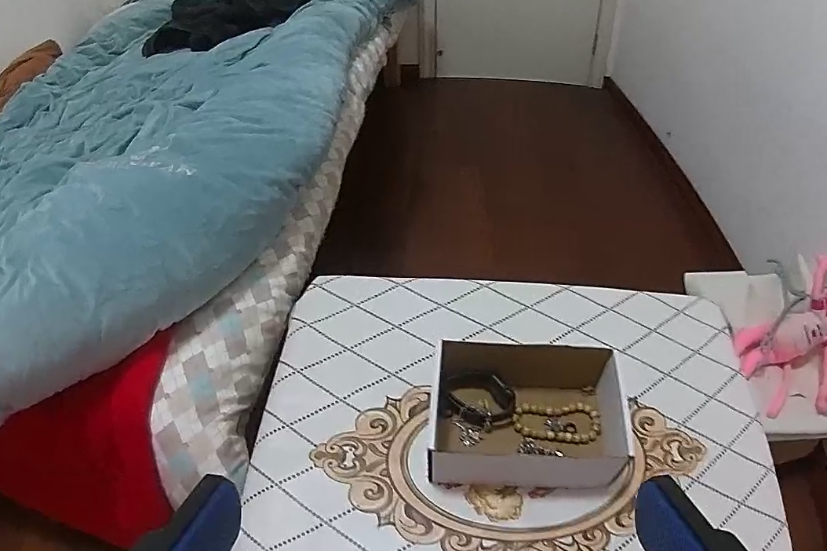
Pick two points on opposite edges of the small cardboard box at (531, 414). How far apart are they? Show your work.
True size ~ 13.7 cm
Edge pixels: (529, 487), (533, 345)
Size in pixels = sqrt((533 - 529)**2 + (487 - 345)**2) = 142 px
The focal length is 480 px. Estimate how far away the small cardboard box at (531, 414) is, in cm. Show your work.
Distance from the camera = focal length * true size / size in pixels = 480 * 13.7 / 142 = 46.3 cm
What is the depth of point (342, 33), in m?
1.025
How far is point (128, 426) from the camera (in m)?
0.422
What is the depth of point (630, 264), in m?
1.301
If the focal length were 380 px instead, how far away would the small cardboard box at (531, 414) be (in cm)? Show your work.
Distance from the camera = focal length * true size / size in pixels = 380 * 13.7 / 142 = 36.7 cm
